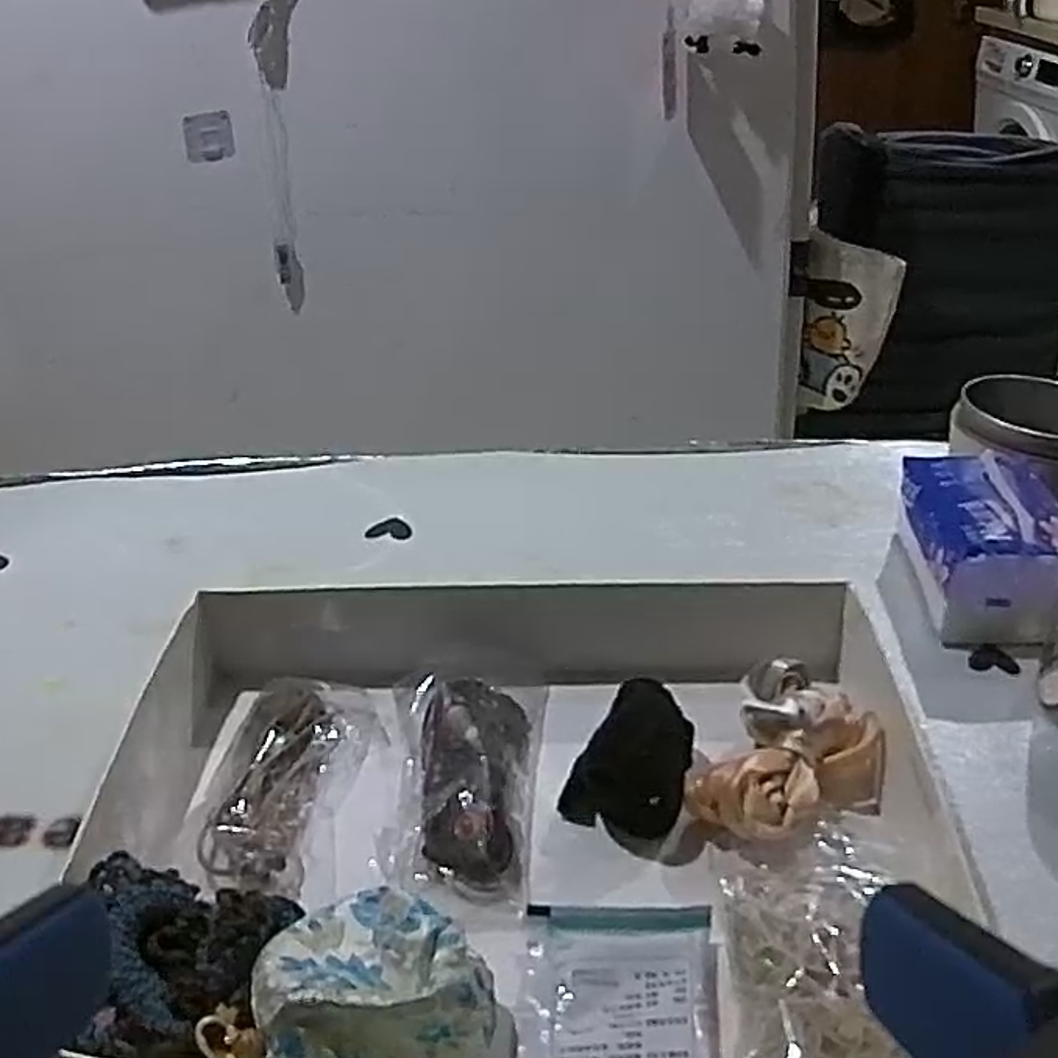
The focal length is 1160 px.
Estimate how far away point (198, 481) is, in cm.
76.6
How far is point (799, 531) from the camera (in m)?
0.678
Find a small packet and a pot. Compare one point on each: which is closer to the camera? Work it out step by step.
Small packet: pixel (612, 985), depth ≈ 39.7 cm
Pot: pixel (1046, 422), depth ≈ 68.3 cm
Depths: 39.7 < 68.3
Closer to the camera: small packet
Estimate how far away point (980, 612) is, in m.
0.561
